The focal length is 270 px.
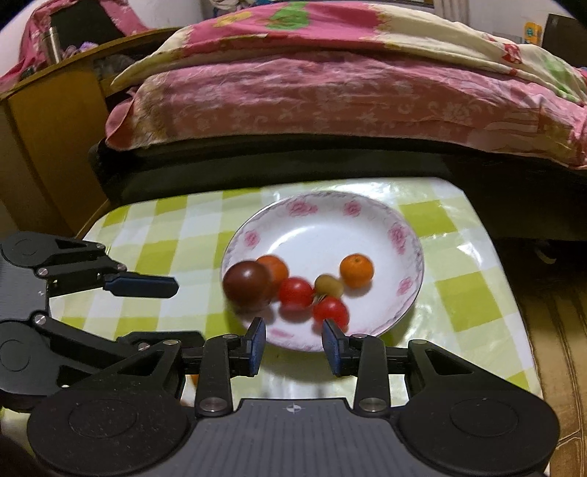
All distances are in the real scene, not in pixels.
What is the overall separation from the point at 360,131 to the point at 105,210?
79.7 centimetres

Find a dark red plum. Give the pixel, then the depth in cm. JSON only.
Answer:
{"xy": [248, 283], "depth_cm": 19.5}

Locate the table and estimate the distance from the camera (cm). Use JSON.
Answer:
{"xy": [477, 293], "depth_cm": 21.4}

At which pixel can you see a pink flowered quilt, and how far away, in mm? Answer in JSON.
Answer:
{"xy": [331, 99], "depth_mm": 286}

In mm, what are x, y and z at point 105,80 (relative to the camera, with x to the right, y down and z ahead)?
(-625, -587, 581)

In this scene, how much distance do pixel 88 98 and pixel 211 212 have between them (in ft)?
2.391

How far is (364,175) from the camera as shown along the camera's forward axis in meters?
0.341

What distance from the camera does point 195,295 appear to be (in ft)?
0.866

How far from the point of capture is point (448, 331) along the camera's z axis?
199 millimetres

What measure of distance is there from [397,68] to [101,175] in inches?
18.77

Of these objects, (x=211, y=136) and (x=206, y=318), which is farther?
(x=211, y=136)

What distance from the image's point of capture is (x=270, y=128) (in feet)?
1.043

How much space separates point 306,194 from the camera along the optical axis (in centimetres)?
29.4

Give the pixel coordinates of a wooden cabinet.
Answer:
(48, 120)

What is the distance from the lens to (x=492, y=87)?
0.233 metres

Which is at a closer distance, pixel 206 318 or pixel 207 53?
pixel 206 318

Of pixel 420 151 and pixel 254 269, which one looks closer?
pixel 254 269

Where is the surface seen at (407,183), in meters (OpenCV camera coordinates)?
(0.145, -0.097, 0.321)

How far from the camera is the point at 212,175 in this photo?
0.363 metres

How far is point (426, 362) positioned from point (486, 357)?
161 millimetres

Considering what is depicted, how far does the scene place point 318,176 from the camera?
0.351 metres
